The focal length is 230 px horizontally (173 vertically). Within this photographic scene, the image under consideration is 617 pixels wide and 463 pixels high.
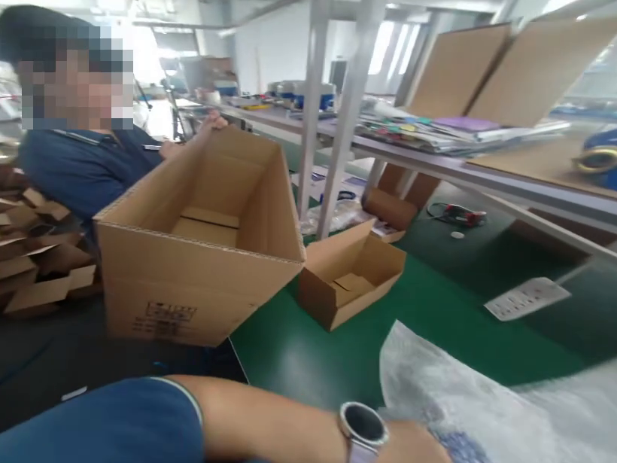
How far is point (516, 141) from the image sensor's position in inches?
17.60

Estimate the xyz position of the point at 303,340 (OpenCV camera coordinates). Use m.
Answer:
(-0.019, 0.405, 0.681)

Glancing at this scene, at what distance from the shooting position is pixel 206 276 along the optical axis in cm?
29.6

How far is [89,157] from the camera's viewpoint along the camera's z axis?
471mm

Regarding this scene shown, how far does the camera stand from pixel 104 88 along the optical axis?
2.790 ft

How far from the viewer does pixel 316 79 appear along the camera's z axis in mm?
530

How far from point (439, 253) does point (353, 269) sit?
0.371 meters

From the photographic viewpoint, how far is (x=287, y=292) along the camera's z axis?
26.05 inches

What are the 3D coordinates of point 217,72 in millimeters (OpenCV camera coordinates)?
(-578, -1363, 1382)

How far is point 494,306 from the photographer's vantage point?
669mm

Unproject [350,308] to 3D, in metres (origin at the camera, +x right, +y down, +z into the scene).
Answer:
(0.095, 0.239, 0.589)

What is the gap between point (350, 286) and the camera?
2.335ft

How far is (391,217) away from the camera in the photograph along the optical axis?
0.901 m
